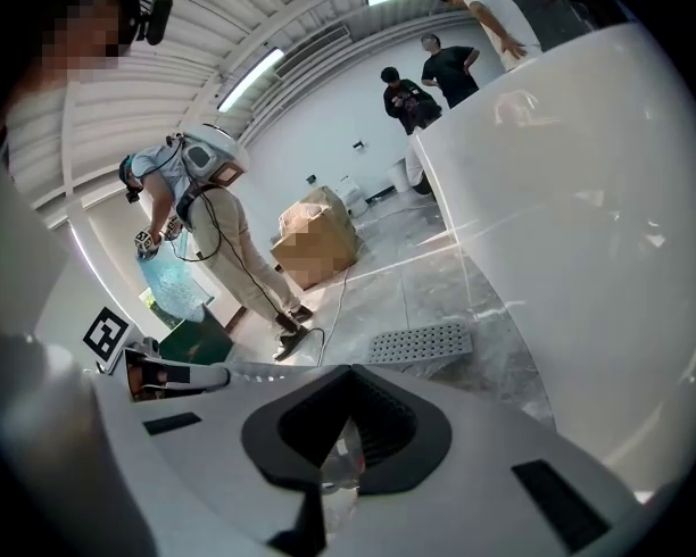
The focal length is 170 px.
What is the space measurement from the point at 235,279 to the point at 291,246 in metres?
0.62

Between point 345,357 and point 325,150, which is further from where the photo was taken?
point 325,150

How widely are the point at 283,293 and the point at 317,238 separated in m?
0.50

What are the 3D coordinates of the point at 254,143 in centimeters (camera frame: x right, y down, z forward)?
(-200.8, -289.1, 285.0)

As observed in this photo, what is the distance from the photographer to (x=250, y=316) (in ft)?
6.33

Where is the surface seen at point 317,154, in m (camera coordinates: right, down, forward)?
(-0.590, -2.433, 2.901)

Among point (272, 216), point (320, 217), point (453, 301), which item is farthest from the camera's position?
point (272, 216)

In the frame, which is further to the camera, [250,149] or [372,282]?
[250,149]

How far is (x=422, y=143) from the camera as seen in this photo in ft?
1.85

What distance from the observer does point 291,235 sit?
1249 millimetres

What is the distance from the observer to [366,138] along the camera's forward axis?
2.60 meters

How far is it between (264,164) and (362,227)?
9.497 ft

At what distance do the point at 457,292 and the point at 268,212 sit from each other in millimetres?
3862

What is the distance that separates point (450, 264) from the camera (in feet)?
2.42

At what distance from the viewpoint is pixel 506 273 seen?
1.198 ft

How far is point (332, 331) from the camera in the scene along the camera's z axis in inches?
33.56

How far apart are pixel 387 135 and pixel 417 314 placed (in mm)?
3321

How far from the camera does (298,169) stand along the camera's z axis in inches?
123.16

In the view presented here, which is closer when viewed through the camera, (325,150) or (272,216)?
(325,150)

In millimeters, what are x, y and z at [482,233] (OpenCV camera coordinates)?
(416, -141, 440)

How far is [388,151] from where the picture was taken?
2.68 metres

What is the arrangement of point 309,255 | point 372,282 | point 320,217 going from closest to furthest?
point 372,282 → point 320,217 → point 309,255

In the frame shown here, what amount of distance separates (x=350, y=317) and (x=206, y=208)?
87.2cm
